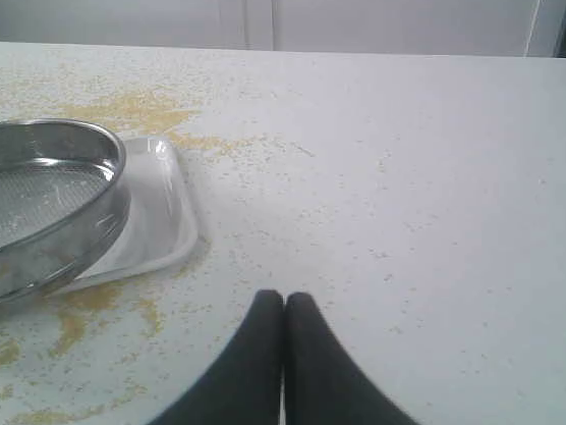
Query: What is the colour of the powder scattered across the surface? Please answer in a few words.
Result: Golden tan
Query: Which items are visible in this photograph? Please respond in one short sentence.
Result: A round metal sieve, a white tray, scattered tan powder and a dark pointed gripper are visible on a pale surface.
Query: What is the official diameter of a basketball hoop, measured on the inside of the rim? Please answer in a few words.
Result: About 18 inches (45.7 cm)
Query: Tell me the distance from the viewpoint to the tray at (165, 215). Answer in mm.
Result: 414
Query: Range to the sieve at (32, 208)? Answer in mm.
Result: 421
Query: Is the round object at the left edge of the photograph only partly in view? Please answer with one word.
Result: Yes
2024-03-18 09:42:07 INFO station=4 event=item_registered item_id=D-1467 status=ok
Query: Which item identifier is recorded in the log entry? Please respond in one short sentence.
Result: The recorded item identifier is D-1467.
